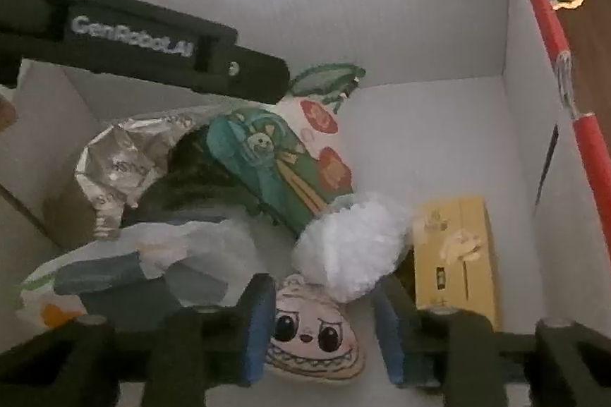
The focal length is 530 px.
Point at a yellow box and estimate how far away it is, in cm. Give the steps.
Position in the image: (454, 252)
Edge pixels: (414, 266), (493, 261)
Apparent size = sqrt((493 - 414)^2 + (266 - 261)^2) = 79 px
Physical size: about 3.2 cm
Distance from the camera = focal length * physical size / apparent size = 530 * 3.2 / 79 = 21.5 cm
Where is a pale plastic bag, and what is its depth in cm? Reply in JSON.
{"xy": [141, 270], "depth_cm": 20.8}
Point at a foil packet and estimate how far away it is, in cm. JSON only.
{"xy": [130, 156], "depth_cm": 25.9}
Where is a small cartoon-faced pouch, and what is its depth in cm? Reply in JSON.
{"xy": [312, 343], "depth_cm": 20.0}
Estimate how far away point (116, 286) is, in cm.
20.9
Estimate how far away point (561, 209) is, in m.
0.185
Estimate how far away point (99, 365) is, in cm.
7.7
